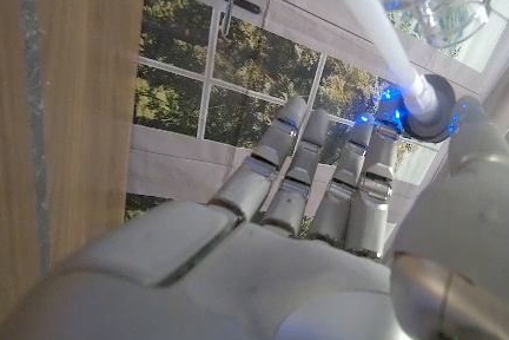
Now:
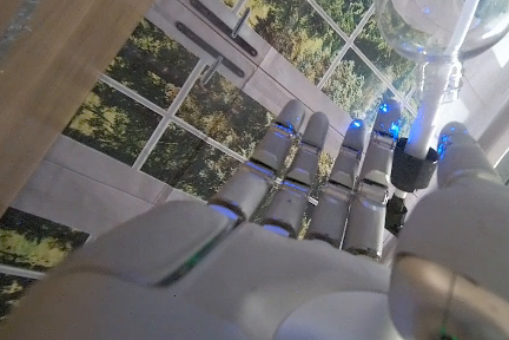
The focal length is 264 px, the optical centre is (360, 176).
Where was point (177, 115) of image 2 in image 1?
[214, 76]
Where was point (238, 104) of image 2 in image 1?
[264, 46]
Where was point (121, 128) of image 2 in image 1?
[174, 104]
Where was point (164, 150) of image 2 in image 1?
[216, 114]
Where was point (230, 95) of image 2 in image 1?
[253, 38]
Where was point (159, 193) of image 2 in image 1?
[226, 154]
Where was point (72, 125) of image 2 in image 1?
[137, 114]
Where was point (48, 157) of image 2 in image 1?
[134, 146]
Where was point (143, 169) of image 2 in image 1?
[206, 137]
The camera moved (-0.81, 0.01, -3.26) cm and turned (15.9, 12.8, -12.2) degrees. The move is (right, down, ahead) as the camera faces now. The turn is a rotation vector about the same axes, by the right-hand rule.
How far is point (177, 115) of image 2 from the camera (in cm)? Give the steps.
In image 1: (214, 76)
Lens distortion: small, but non-square pixels can throw off triangulation
Estimated depth: about 50.2 cm
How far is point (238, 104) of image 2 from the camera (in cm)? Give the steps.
In image 1: (264, 46)
Lens distortion: small, but non-square pixels can throw off triangulation
Estimated depth: about 53.5 cm
